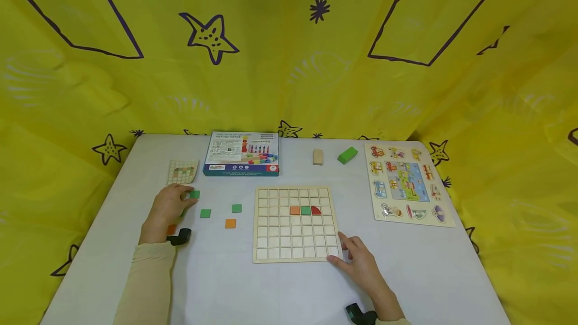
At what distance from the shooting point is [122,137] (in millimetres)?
674

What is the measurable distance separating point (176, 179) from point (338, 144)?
530 mm

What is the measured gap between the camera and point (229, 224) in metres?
0.561

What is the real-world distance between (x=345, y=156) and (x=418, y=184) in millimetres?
236

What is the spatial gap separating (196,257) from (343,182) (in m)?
0.456

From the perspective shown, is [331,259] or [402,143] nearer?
[331,259]

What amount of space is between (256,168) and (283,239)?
0.233m

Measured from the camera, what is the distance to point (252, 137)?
0.698 meters

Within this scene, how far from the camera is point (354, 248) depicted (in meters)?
0.504

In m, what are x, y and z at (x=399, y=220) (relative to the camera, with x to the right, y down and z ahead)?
(0.316, 0.176, 0.589)

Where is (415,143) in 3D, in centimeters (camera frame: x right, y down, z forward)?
(45.5, -7.4, 74.4)

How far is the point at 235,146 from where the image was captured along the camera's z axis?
0.673 metres

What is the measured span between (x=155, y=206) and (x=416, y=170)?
74.5cm

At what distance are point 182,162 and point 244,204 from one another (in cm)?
25.0

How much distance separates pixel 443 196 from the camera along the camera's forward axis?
63.4cm

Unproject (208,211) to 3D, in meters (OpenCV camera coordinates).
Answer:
(-0.211, 0.147, 0.581)

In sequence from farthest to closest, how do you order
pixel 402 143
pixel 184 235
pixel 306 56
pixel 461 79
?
1. pixel 402 143
2. pixel 461 79
3. pixel 184 235
4. pixel 306 56

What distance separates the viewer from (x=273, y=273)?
50.1cm

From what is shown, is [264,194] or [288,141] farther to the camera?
[288,141]

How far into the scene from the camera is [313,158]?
696 mm

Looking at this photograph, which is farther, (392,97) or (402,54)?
(392,97)

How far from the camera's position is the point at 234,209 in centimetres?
59.2

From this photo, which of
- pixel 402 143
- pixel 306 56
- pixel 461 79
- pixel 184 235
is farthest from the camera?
pixel 402 143
